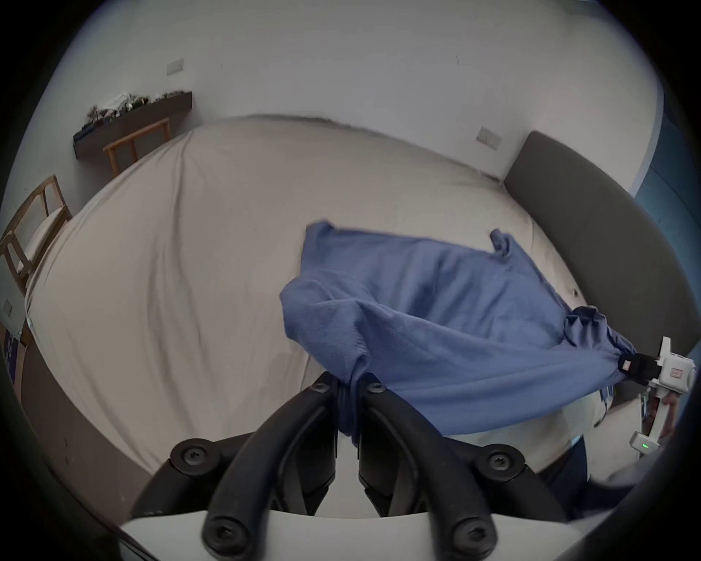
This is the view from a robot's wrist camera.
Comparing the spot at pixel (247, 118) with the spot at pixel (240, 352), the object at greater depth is the spot at pixel (247, 118).
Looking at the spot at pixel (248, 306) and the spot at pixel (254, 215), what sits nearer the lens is the spot at pixel (248, 306).
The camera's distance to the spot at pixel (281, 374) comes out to 208 millimetres.
